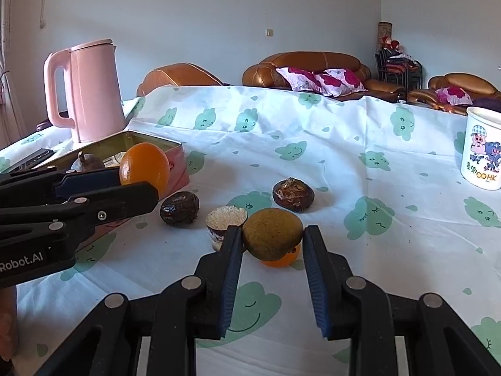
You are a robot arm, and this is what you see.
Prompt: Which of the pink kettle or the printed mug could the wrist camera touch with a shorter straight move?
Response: The printed mug.

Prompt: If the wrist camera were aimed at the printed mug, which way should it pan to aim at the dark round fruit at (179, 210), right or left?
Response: Left.

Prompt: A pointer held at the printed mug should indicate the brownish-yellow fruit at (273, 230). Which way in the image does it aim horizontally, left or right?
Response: Left.

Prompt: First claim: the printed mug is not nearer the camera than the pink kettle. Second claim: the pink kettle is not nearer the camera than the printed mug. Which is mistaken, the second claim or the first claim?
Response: The first claim.

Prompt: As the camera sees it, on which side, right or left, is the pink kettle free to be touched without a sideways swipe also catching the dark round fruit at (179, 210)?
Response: Left.

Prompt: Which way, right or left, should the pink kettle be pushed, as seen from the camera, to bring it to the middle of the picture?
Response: Right.

